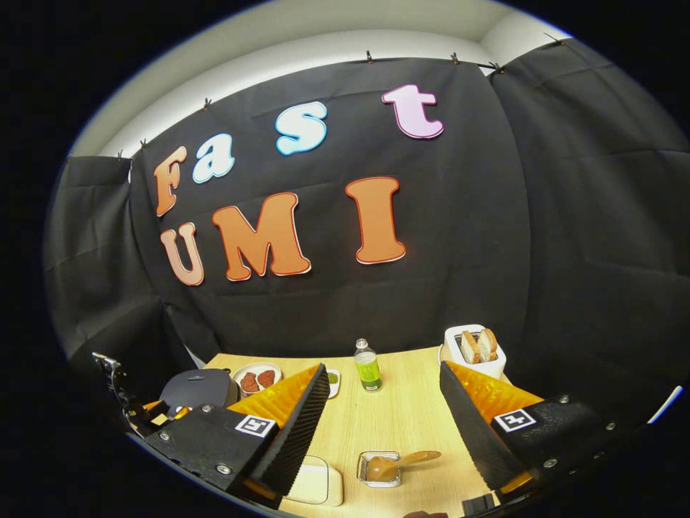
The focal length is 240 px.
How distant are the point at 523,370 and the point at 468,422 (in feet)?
3.34

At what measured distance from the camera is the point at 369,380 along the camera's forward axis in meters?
0.56

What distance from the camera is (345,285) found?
787 mm

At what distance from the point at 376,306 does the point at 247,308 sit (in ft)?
1.73

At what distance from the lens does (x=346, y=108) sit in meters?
0.66

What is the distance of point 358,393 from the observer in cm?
57.9

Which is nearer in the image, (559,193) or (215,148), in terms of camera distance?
(559,193)

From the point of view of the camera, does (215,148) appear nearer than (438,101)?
No

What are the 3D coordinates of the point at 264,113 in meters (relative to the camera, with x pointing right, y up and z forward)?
(-0.347, 0.644, 0.700)

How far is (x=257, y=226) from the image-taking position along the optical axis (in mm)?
784

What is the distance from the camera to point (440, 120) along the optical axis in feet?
2.03

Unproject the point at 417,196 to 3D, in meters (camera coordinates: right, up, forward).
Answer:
(0.228, 0.231, 0.688)

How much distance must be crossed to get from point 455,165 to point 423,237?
305 mm

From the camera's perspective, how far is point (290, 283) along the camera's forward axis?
816 mm

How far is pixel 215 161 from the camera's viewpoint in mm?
768

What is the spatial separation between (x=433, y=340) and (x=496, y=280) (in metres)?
0.35
